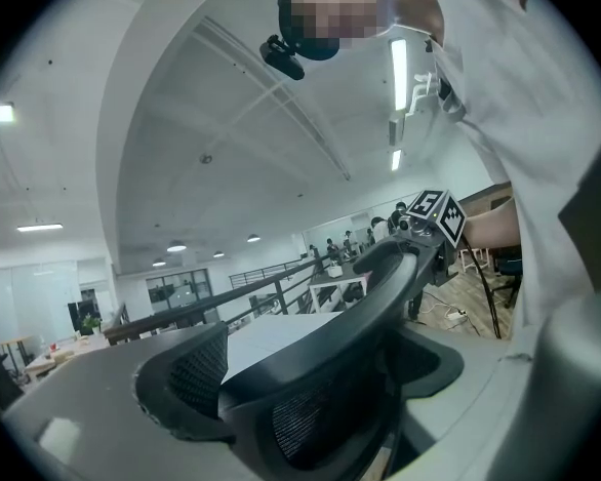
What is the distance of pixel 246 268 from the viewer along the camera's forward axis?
638.3 centimetres

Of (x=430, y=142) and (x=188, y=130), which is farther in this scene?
(x=430, y=142)

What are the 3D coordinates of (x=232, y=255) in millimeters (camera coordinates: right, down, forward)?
(-3052, 685, 6586)

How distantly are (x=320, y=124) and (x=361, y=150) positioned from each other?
1.613 m

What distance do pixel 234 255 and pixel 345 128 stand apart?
620.7 cm

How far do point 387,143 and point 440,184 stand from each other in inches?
91.47

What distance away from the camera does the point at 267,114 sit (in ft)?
6.742

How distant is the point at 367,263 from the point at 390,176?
5721 mm

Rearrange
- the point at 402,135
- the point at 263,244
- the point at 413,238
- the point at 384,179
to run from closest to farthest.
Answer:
1. the point at 413,238
2. the point at 402,135
3. the point at 384,179
4. the point at 263,244

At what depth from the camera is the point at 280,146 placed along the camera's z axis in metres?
2.901

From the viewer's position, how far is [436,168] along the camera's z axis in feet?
11.969

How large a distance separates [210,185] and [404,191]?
18.919ft

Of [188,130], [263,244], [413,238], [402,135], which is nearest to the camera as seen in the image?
[413,238]

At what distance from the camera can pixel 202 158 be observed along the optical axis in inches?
73.75

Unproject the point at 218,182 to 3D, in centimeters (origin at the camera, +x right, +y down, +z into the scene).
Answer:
(-200.8, -144.9, 344.5)

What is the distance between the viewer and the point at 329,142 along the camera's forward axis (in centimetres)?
306.1

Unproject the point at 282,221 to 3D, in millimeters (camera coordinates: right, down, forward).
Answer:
(-691, -754, 5915)

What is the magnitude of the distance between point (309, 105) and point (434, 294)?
3.590 m

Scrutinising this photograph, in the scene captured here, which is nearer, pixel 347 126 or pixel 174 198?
pixel 347 126

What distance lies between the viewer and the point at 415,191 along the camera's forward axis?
4268mm

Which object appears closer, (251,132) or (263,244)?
(251,132)

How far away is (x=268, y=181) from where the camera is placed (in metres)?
4.109

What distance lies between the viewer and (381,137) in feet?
10.145
